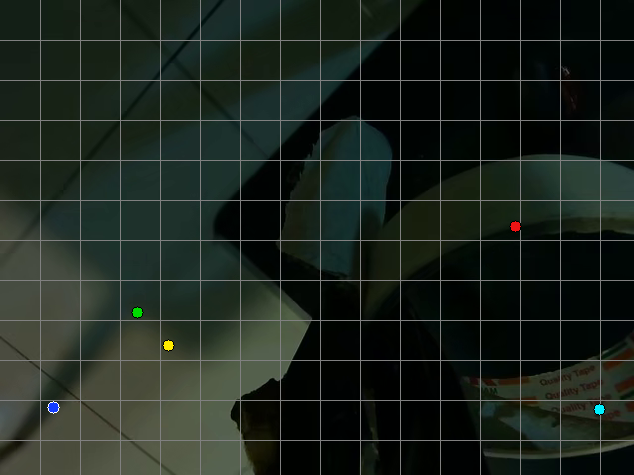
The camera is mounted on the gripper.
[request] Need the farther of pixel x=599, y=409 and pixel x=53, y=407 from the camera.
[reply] Pixel x=53, y=407 is the farther one.
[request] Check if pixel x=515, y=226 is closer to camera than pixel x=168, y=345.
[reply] yes
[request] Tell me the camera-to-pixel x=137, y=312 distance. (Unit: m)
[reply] 0.829 m, roughly.
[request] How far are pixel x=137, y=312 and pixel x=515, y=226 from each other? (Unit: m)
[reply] roughly 0.880 m
